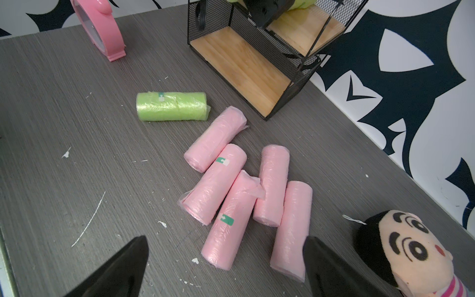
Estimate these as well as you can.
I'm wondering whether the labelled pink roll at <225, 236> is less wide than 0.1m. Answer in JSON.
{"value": true}
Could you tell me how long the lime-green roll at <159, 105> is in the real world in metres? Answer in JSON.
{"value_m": 0.135}
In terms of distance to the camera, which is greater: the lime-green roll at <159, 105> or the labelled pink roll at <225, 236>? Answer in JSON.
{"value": "lime-green roll"}
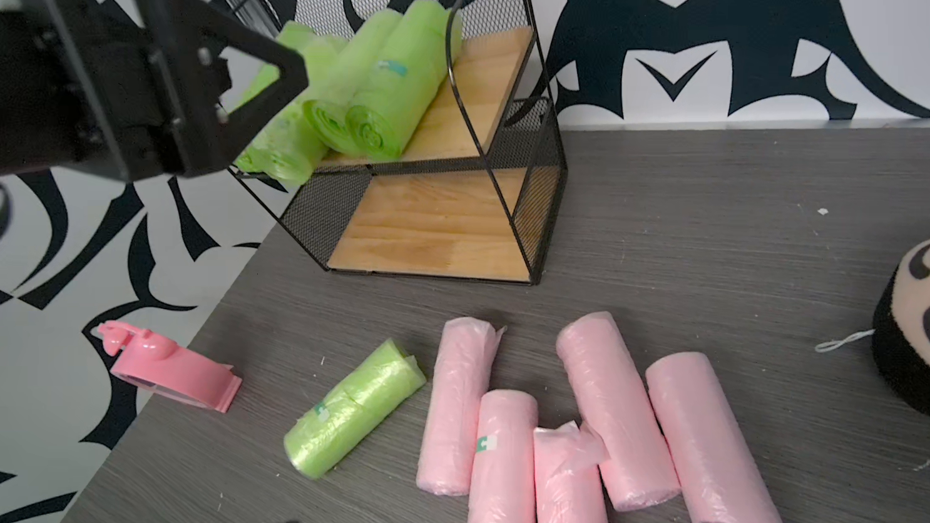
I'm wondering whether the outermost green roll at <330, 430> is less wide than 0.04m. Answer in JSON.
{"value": false}
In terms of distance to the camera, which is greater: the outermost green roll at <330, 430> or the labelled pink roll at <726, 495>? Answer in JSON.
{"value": "outermost green roll"}
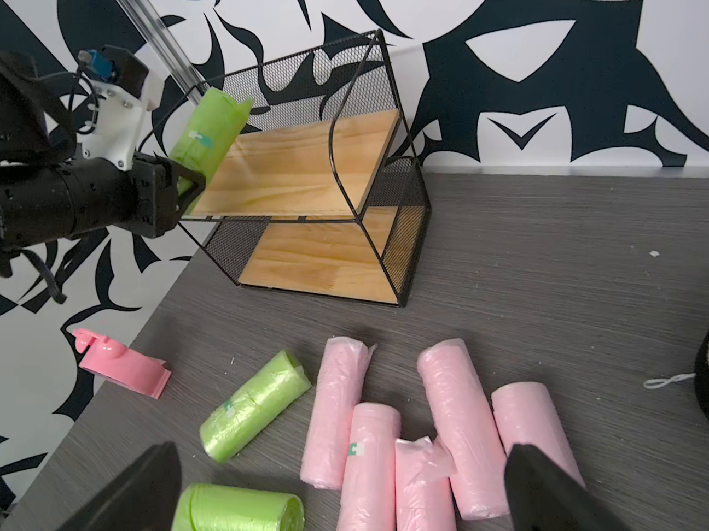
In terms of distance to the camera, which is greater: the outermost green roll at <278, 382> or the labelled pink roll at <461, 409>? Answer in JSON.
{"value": "outermost green roll"}
